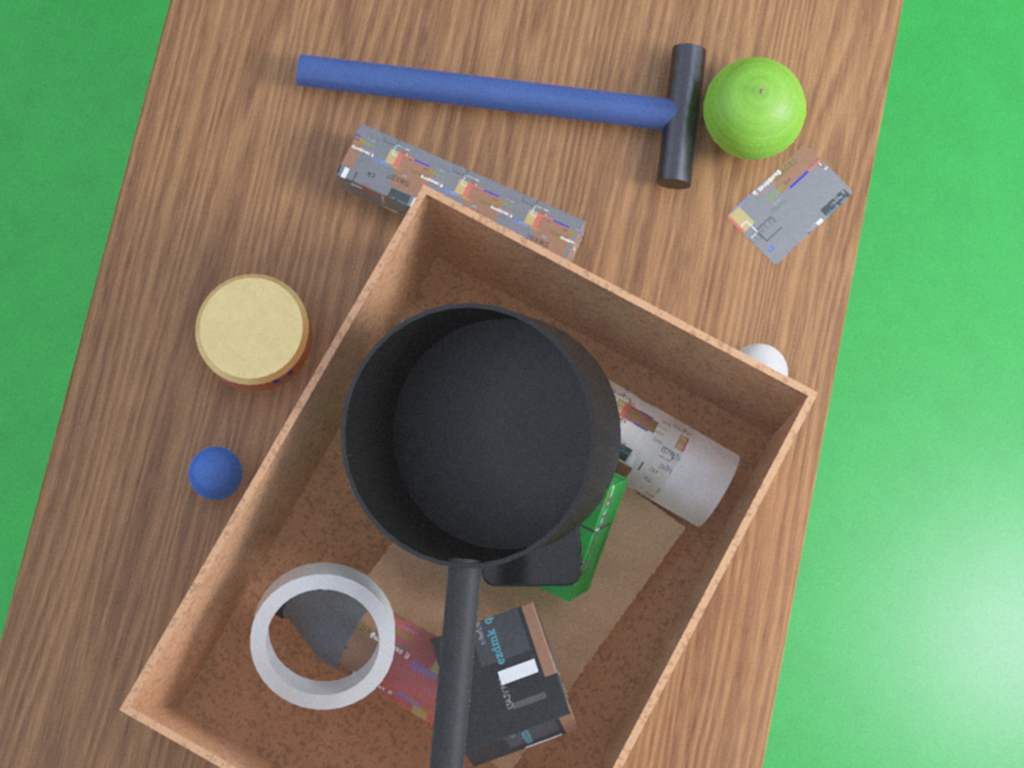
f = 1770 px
Tell me the distance between the camera and the ball @ x=215, y=473. (in m) Leave out the unit.
1.30
How far back from the lens is the box @ x=409, y=167, in m? Leave out the unit.
1.34
quick q: the can @ x=254, y=332 under 2 metres from the cam?
Yep
Which of the spot at pixel x=535, y=380 and the spot at pixel x=43, y=424 is at the greater distance from the camera?
spot at pixel x=43, y=424
Need depth of the spot at pixel x=466, y=111 from the camera. (in m) Leave out the unit.
1.39
how far apart the ball @ x=215, y=473 and the can @ x=254, y=332
(in m) Leave out the unit.
0.11
